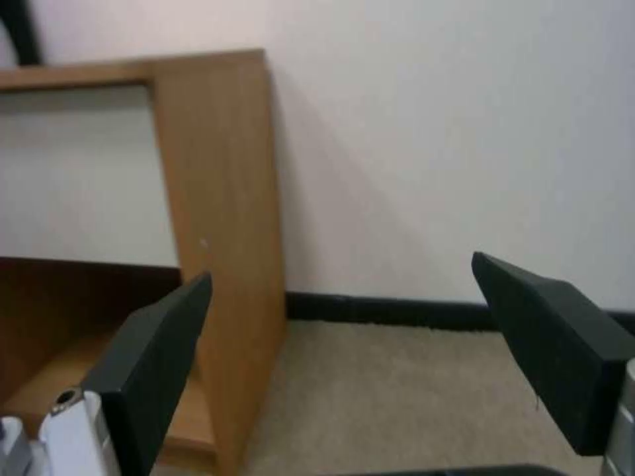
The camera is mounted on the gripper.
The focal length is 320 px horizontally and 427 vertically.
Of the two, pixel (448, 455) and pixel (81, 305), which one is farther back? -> Pixel (81, 305).
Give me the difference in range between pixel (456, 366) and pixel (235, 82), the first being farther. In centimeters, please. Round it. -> 18 centimetres.
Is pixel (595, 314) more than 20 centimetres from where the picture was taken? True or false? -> False.
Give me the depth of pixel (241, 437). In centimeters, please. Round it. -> 51 centimetres.
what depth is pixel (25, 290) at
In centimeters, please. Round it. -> 54 centimetres.
